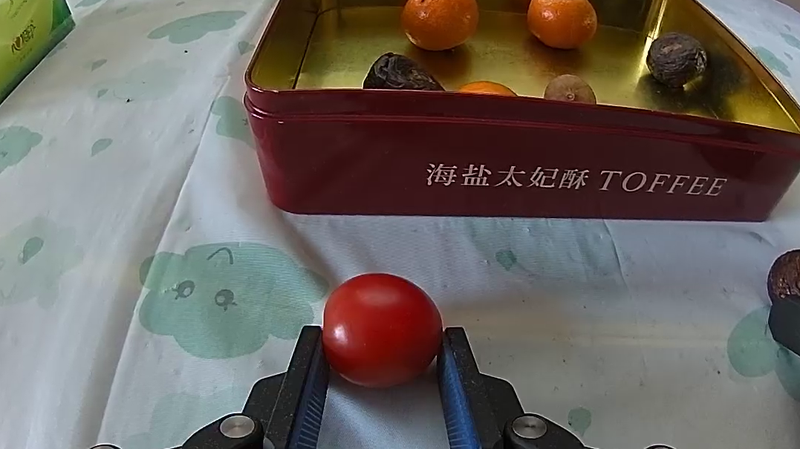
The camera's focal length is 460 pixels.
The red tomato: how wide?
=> 2.9 cm
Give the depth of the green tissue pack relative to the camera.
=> 22.8 cm
